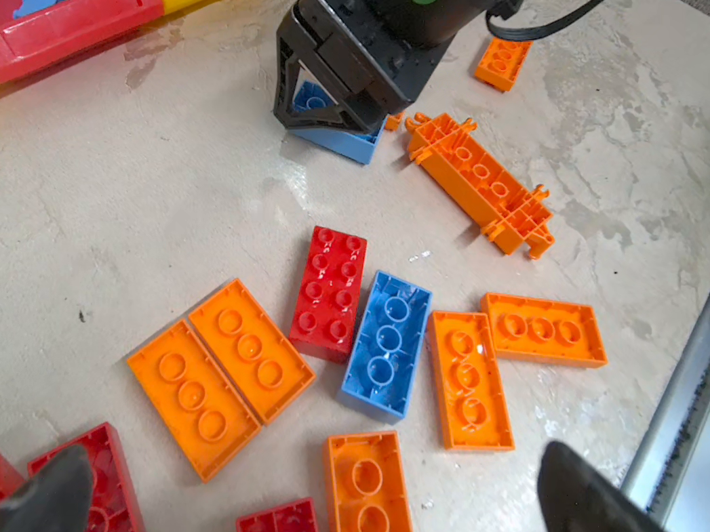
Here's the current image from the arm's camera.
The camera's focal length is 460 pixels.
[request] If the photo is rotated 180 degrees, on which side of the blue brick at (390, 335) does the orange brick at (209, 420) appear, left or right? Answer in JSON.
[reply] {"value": "right"}
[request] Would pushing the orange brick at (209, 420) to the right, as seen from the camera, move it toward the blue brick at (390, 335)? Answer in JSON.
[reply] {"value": "yes"}
